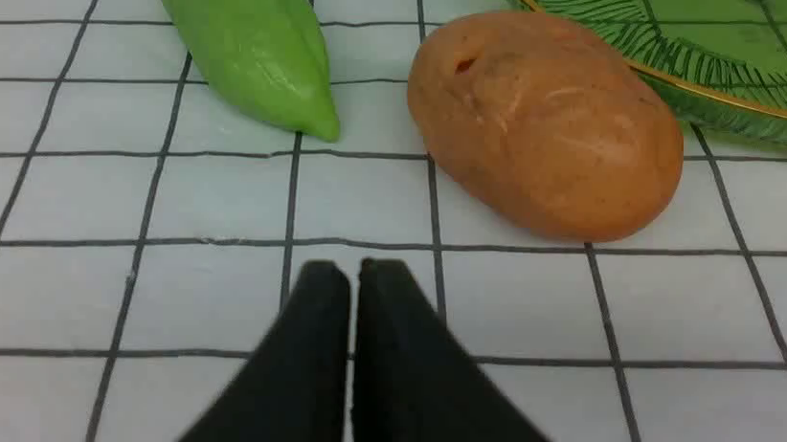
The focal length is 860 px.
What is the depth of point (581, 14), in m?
0.366
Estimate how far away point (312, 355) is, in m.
0.088
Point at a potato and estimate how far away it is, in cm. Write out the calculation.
Position in the image: (550, 132)
Edge pixels: (429, 36), (662, 210)
Span in the image = sqrt((662 - 429)**2 + (210 - 36)**2) = 291 px
Real span ~ 8.8 cm
Depth = focal length * real span / span in the image = 860 * 8.8 / 291 = 26.0 cm
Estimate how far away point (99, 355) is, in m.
0.249
